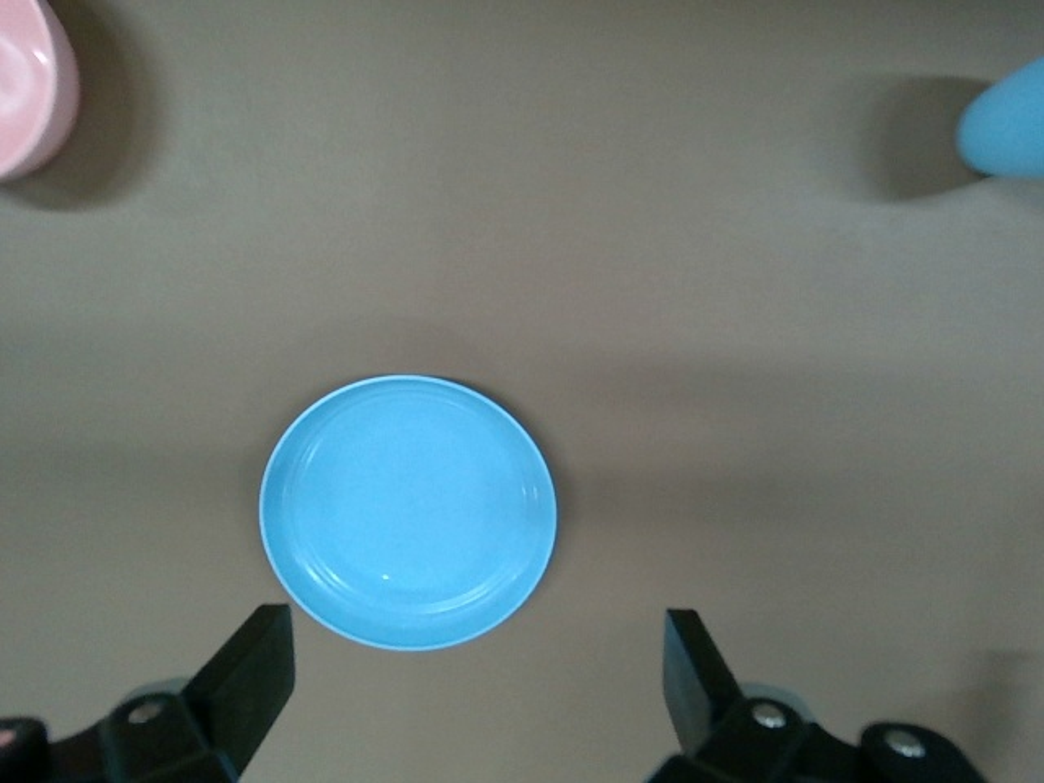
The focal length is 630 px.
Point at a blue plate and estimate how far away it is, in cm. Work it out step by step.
Location: (408, 493)
Opposite edges: (261, 513), (555, 513)
Apparent span = 555 - 261 = 294 px
True span ≈ 19.9 cm
Depth = focal length · true span / apparent span = 630 · 19.9 / 294 = 42.6 cm
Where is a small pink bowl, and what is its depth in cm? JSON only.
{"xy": [44, 129], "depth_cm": 33.8}
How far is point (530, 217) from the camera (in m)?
0.407
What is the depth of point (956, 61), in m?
0.398
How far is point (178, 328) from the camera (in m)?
0.413
